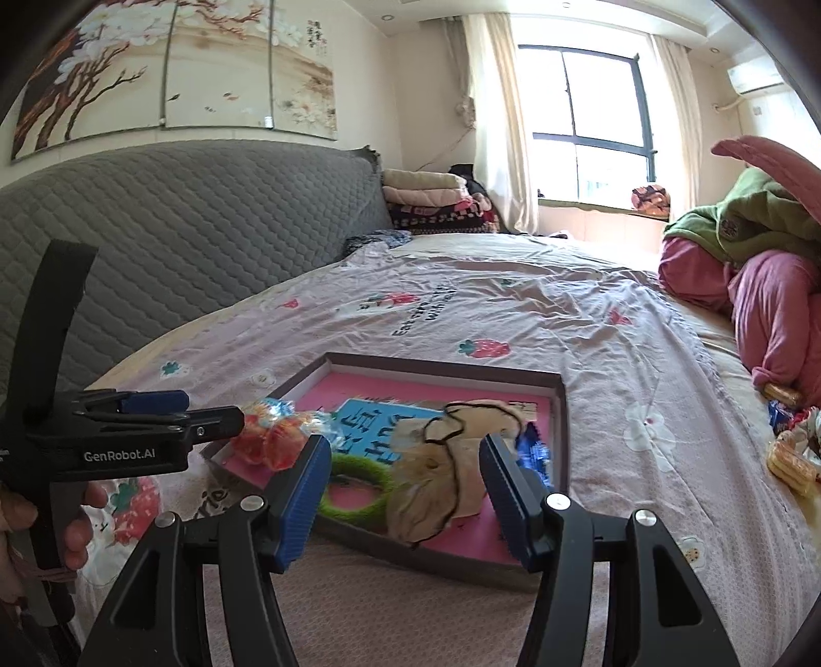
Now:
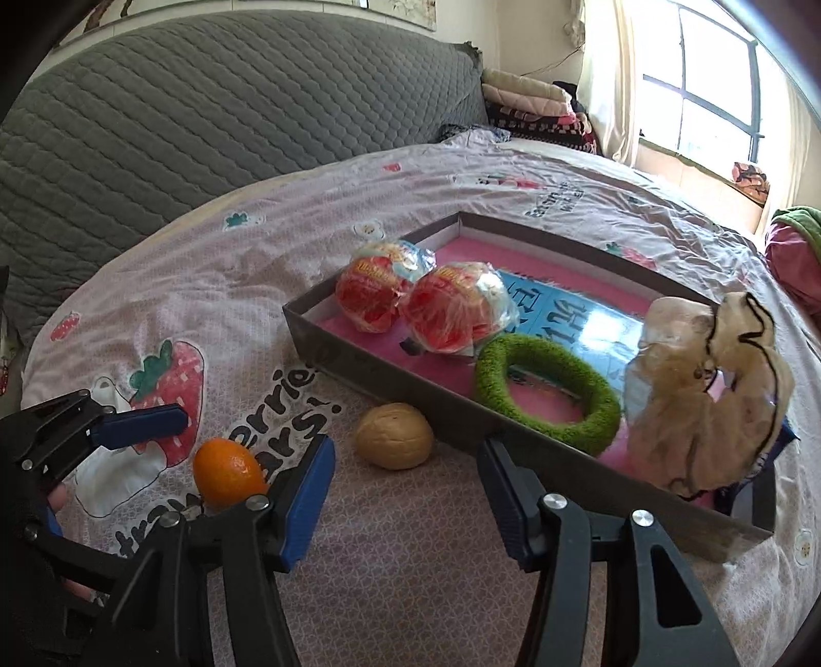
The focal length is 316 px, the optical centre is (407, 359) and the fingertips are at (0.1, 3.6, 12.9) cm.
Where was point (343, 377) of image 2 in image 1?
[244, 493]
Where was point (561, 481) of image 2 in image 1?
[358, 546]
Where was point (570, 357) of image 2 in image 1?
[370, 465]
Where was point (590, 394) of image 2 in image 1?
[383, 487]
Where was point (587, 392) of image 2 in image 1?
[381, 486]
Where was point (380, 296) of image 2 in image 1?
[254, 441]
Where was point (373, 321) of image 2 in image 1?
[254, 456]
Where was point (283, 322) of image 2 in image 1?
[204, 460]
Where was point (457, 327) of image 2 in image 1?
[288, 457]
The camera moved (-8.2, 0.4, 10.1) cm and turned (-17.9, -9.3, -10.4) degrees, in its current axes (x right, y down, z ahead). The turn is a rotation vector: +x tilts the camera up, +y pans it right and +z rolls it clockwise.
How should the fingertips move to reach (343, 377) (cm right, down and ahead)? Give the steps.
Same point in image 1: (244, 493)
Lens distortion: too large to triangulate
Estimated depth ≈ 17.4 cm
Right of the camera = (x − centre x) × depth / focal length = (343 − 407) × 17.4 / 316 = -3.5 cm
Down from the camera = (y − centre y) × depth / focal length = (377 − 359) × 17.4 / 316 = 1.0 cm
From the fingertips = (right, down, depth) − fingertips = (-3.5, 1.0, 17.4) − (0.1, 3.6, 12.9) = (-3.6, -2.6, 4.5) cm
Between the fingers? no
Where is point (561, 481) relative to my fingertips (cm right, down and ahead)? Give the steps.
Same point in image 1: (358, 546)
Lens distortion: too large to triangulate
Estimated depth ≈ 11.3 cm
Right of the camera ≈ 6.4 cm
Down from the camera ≈ 5.1 cm
From the fingertips = (right, down, depth) − fingertips = (6.4, 5.1, 11.3) − (0.1, 3.6, 12.9) = (6.3, 1.5, -1.6) cm
Between the fingers? no
